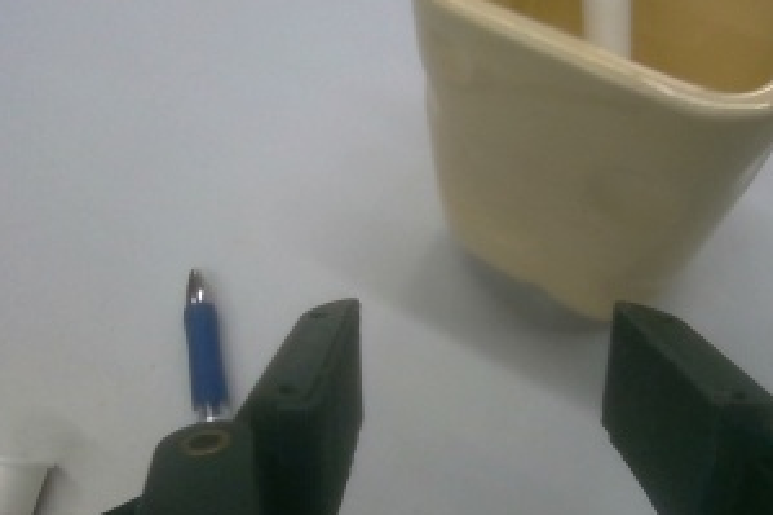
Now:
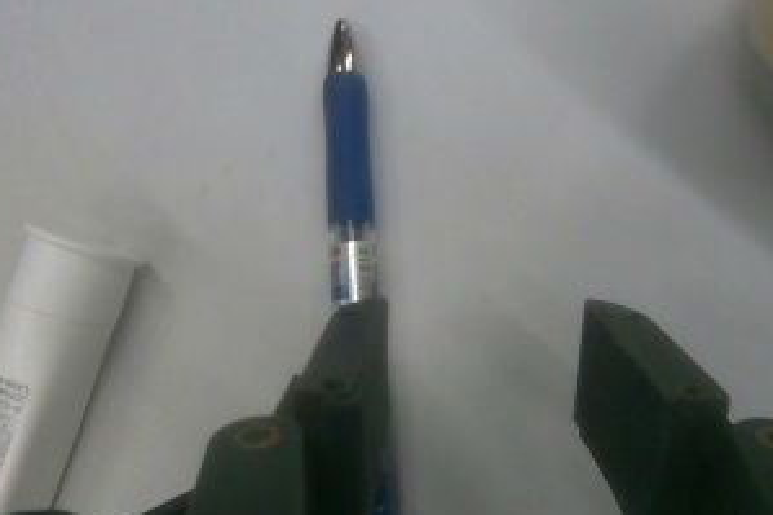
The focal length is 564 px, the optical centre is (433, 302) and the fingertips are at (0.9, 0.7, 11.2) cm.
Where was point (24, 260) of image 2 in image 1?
out of view
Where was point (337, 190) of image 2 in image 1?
[198, 383]
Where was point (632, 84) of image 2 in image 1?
[395, 276]
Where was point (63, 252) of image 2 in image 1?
out of view
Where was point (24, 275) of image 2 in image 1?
out of view
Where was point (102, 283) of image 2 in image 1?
[19, 485]
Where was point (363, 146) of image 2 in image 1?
[214, 349]
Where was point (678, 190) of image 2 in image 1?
[438, 338]
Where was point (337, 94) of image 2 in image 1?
[193, 317]
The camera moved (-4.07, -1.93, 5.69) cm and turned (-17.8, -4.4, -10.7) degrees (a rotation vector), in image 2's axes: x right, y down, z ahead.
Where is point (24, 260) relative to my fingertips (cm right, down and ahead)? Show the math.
In image 1: out of view, so can't triangulate
Depth ≈ 13.1 cm
Right of the camera = (x - centre x) × depth / focal length = (24 - 433) × 13.1 / 564 = -9.5 cm
Down from the camera = (y - centre y) × depth / focal length = (260 - 302) × 13.1 / 564 = -1.0 cm
Offset = (right, down, depth) - fingertips = (-9.5, -1.0, 13.1) - (0.9, 0.7, 11.2) = (-10.4, -1.7, 1.9) cm
Between the fingers? no
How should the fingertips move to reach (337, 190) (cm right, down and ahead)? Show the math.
In image 1: (198, 383)
Lens distortion: small
Corrected for the turn = (198, 383) rotated by (17.8, 4.4, 10.7) degrees = (250, 167)
Parallax in x = 250 - 337 = -87 px
Pixels from centre = 250 - 433 = -183 px
Depth = (focal length × move right - pixels from centre × move ahead) / parallax = (564 × (-4.07) - (-183) × 5.69) / (-87) = (-2295.48 - (-1041.27)) / (-87) = -1254.21 / (-87) = 14.4 cm
Right of the camera = (x - centre x) × depth / focal length = (337 - 433) × 14.4 / 564 = -2.5 cm
Down from the camera = (y - centre y) × depth / focal length = (190 - 302) × 14.4 / 564 = -2.9 cm
Offset = (right, down, depth) - fingertips = (-2.5, -2.9, 14.4) - (0.9, 0.7, 11.2) = (-3.4, -3.6, 3.2) cm
Between the fingers? no
